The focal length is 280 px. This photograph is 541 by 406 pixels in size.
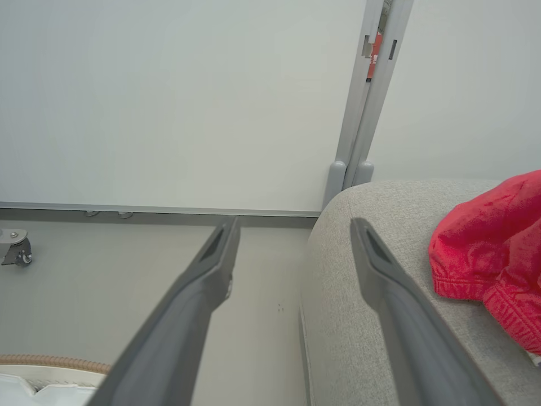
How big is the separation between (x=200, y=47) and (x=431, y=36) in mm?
446

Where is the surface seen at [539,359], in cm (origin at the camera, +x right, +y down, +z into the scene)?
(18.4, 10.8, 17.4)

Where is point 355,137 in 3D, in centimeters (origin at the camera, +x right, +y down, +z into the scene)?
(19.9, -15.3, 64.3)

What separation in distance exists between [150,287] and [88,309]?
4.86 inches

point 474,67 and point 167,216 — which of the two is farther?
point 167,216

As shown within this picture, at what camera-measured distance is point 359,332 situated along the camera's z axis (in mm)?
261

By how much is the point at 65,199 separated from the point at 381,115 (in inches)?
31.52

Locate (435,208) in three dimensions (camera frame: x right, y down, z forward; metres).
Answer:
(0.201, 0.007, 0.329)

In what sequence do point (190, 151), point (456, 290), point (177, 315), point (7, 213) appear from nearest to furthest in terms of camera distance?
point (177, 315)
point (456, 290)
point (190, 151)
point (7, 213)

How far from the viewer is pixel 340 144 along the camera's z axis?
644 mm

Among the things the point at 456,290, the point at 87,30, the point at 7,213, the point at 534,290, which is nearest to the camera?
the point at 534,290

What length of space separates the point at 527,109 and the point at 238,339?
2.691 feet

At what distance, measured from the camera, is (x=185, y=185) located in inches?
27.62

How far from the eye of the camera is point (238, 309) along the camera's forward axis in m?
0.599

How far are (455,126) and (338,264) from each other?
0.522 metres

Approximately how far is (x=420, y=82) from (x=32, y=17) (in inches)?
29.41

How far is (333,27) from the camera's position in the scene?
507 millimetres

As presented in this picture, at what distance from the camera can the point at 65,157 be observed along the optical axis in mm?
651

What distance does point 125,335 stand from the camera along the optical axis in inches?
21.46

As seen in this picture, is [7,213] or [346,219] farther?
[7,213]

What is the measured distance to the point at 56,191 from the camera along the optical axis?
0.706 m

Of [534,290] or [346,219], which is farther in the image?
[346,219]

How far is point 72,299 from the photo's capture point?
60.2cm
